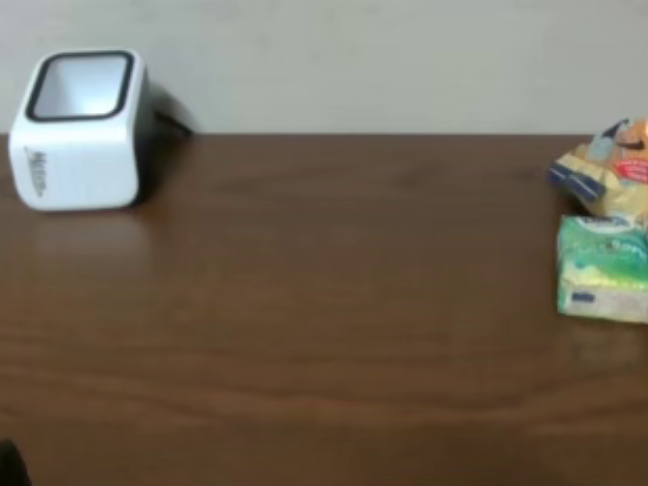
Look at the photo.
How far back from the lens is point column 558, row 457?
=> It's roughly 0.303 meters from the lens.
How far away from the viewer does point column 537, row 478 sit?
=> About 0.294 meters from the camera.
Okay, point column 386, row 405 versus point column 9, row 47: which one's closer to the camera?
=> That's point column 386, row 405.
I need the actual distance from point column 142, row 89 to point column 9, row 47, not the on-screen one.
=> Around 0.164 meters, point to point.
I need the actual distance from point column 537, row 478 to point column 558, row 457, not the on-screen one.
=> My estimate is 0.017 meters.
what's the real distance point column 442, row 320 to point column 255, row 106
=> 0.302 meters or so.
Work out how far point column 442, row 320 is from the camera's viewpoint.
=> Roughly 0.389 meters.
I'd like the distance from the camera to point column 142, row 89.
=> Point column 142, row 89 sits about 0.525 meters away.
